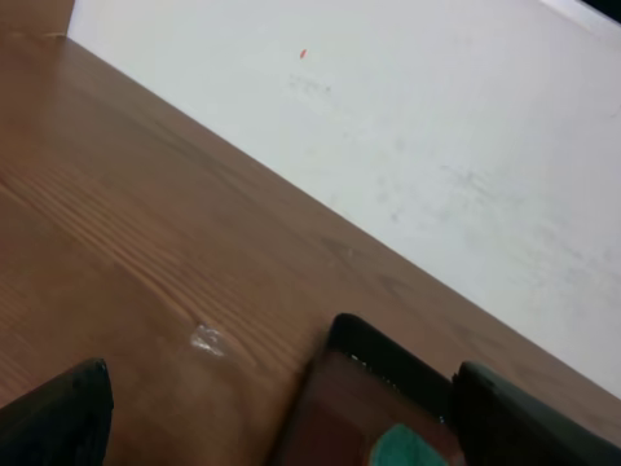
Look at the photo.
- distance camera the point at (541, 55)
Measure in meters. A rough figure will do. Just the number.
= 0.50
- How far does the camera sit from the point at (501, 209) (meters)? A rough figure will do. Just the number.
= 0.57
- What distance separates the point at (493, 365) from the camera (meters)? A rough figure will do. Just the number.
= 0.52
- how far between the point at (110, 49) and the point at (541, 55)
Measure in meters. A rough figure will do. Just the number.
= 0.57
